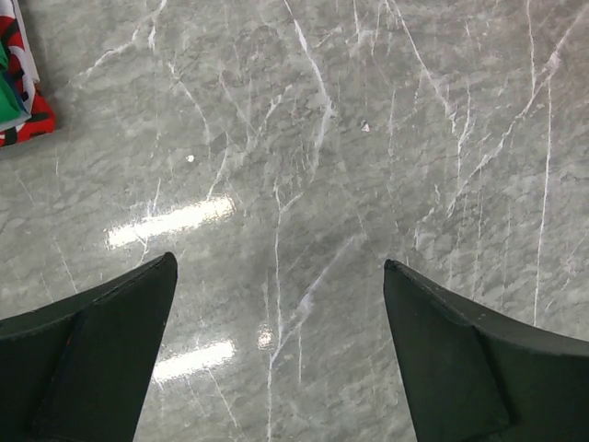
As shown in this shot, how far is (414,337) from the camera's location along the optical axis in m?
0.112

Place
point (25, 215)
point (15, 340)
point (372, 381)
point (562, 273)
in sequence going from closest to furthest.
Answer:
point (15, 340) → point (25, 215) → point (372, 381) → point (562, 273)

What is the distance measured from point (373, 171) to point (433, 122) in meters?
0.086

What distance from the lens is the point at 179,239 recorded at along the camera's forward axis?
0.343m

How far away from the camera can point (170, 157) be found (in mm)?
343

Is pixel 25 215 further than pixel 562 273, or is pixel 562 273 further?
pixel 562 273

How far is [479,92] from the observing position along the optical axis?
15.12 inches

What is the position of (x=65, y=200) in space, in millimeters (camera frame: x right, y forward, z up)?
(-210, 330, 21)

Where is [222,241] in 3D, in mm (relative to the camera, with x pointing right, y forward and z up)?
(-68, 348, -18)

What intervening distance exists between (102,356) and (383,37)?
38.6cm

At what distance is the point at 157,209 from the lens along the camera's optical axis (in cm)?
34.1

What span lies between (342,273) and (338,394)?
0.405 ft

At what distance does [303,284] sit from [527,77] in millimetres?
334

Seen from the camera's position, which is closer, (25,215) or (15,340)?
(15,340)

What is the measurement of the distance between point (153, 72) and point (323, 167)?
0.613 feet

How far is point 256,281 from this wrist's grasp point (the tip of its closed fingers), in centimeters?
20.9

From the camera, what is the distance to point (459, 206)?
0.380 m

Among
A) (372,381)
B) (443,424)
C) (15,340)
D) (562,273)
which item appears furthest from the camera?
(562,273)

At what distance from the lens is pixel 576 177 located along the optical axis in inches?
15.70

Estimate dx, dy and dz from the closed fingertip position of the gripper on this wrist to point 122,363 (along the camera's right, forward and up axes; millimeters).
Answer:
(-44, -45, -23)

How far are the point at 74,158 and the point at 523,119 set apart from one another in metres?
0.463

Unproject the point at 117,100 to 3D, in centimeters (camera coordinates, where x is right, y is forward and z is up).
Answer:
(-16.5, 33.6, 11.5)

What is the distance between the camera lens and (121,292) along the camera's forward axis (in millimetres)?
102

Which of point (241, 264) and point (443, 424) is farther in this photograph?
point (241, 264)

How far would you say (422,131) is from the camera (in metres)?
0.375

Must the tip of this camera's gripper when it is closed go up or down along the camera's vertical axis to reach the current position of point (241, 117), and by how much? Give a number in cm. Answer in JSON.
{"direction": "up", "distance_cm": 12.1}

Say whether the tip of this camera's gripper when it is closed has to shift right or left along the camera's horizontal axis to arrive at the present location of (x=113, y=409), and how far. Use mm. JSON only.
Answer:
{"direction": "left", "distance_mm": 44}
